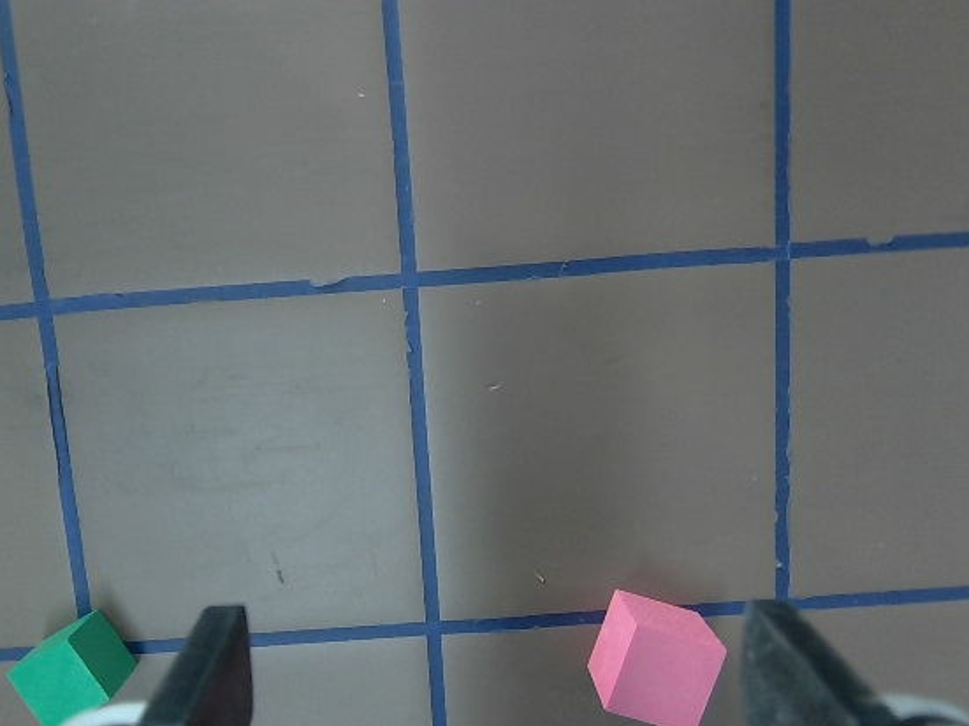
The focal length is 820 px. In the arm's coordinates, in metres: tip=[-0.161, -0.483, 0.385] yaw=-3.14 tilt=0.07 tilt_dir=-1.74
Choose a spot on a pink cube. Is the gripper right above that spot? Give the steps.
Pink cube: pixel (656, 658)
Where the gripper would land: (460, 399)
Gap right in the picture ~ 0.116 m
Gap up in the picture ~ -0.152 m
Picture right, in the arm's axes = (cos(yaw), sin(yaw)) = (cos(-3.14), sin(-3.14)) = (-1.000, -0.002)
Picture up, in the arm's axes = (-sin(yaw), cos(yaw)) = (0.002, -1.000)
Move = gap right * picture right + gap up * picture up = 0.116 * (-1.000, -0.002) + (-0.152) * (0.002, -1.000) = (-0.116, 0.152) m
Goal = tip + move = (-0.161, -0.483) + (-0.116, 0.152) = (-0.277, -0.331) m
Length of the move = sqrt((-0.116)**2 + 0.152**2) = 0.191 m
Lined up (within 0.02 m)? 0.191 >= 0.02, so no
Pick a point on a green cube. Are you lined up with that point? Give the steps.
Green cube: pixel (72, 665)
Where the gripper would land: (460, 399)
Gap right in the picture ~ -0.247 m
Gap up in the picture ~ -0.162 m
Picture right, in the arm's axes = (cos(yaw), sin(yaw)) = (cos(-3.14), sin(-3.14)) = (-1.000, -0.002)
Picture up, in the arm's axes = (-sin(yaw), cos(yaw)) = (0.002, -1.000)
Move = gap right * picture right + gap up * picture up = -0.247 * (-1.000, -0.002) + (-0.162) * (0.002, -1.000) = (0.247, 0.162) m
Goal = tip + move = (-0.161, -0.483) + (0.247, 0.162) = (0.086, -0.321) m
Length of the move = sqrt(0.247**2 + 0.162**2) = 0.295 m
Lined up (within 0.02 m)? 0.295 >= 0.02, so no
